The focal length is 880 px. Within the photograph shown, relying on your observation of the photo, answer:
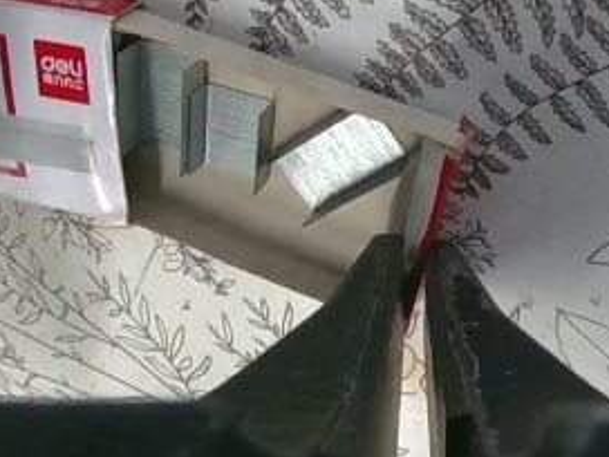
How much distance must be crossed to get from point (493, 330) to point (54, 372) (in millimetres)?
133

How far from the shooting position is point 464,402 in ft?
0.27

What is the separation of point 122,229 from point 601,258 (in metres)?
0.09

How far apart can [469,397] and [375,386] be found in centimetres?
1.1

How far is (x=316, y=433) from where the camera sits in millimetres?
73

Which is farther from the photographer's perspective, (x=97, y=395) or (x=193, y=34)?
(x=97, y=395)

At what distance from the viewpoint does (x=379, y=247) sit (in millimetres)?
138

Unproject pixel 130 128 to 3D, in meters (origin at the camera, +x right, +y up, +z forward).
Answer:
(-0.030, 0.018, 0.157)

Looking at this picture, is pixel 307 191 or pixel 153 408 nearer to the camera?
pixel 153 408

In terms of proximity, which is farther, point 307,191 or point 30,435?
point 307,191

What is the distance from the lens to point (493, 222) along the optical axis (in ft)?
0.47

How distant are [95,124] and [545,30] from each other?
0.08m

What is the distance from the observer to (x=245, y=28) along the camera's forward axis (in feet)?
0.47

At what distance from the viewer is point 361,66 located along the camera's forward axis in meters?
0.14

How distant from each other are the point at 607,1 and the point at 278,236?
7.3 cm

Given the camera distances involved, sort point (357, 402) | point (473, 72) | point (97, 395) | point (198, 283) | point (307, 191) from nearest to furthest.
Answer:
point (357, 402), point (473, 72), point (307, 191), point (198, 283), point (97, 395)

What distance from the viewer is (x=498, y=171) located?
0.14 m

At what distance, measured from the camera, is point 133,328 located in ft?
0.62

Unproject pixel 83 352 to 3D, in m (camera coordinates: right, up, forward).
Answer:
(-0.047, -0.026, 0.200)

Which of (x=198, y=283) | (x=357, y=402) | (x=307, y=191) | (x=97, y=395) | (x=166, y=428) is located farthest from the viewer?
(x=97, y=395)

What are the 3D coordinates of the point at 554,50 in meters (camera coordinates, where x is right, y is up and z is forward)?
(0.037, 0.026, 0.126)

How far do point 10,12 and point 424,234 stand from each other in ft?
0.25

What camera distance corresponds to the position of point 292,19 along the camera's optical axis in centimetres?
14.1
